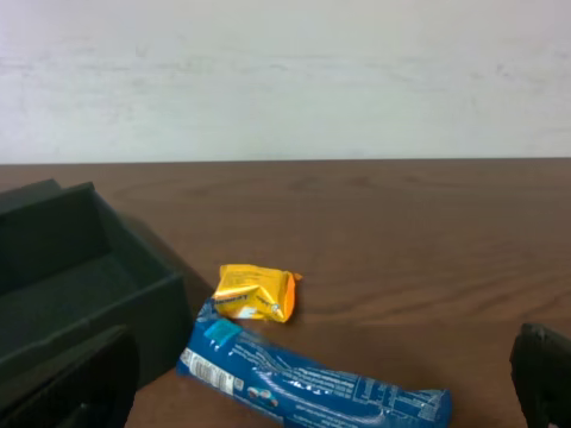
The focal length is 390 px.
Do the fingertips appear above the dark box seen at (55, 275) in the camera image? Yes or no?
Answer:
No.
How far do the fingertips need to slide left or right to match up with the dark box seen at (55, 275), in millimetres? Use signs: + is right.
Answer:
-258
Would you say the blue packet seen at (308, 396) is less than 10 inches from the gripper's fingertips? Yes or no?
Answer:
Yes.
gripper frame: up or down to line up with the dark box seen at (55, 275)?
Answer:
down
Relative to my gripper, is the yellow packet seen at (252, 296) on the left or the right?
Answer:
left
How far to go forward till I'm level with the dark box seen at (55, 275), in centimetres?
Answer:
23.5
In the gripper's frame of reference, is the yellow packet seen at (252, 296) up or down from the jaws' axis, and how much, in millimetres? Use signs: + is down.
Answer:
118
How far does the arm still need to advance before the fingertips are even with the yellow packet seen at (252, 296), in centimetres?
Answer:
18.0
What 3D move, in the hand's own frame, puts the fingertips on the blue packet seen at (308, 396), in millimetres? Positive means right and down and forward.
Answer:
-8, 118, 86
